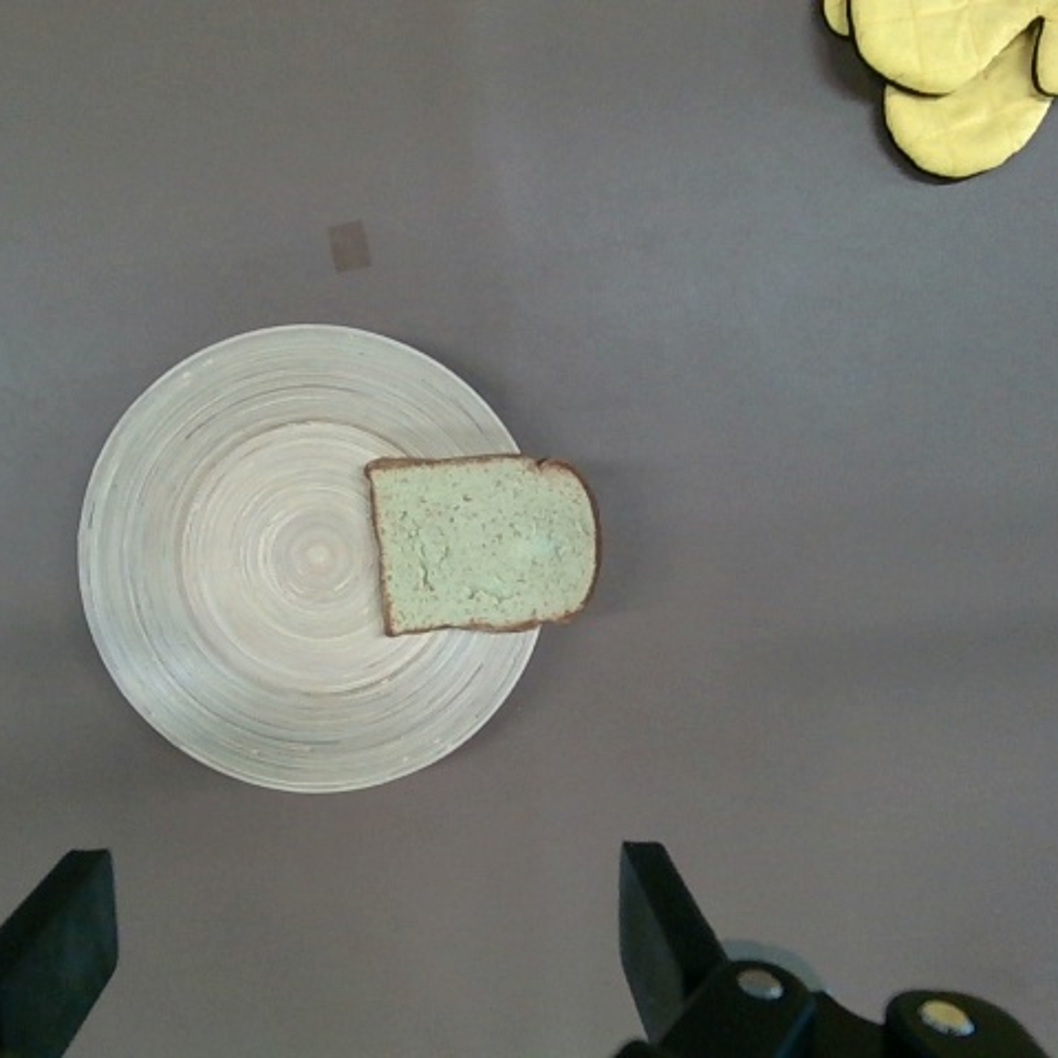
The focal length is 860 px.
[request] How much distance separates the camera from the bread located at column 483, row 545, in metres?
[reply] 0.530m
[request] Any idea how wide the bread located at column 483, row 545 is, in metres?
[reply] 0.138m
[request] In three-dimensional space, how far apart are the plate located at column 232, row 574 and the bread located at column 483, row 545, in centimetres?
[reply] 17.3cm
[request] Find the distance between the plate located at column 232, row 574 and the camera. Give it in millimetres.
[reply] 576mm
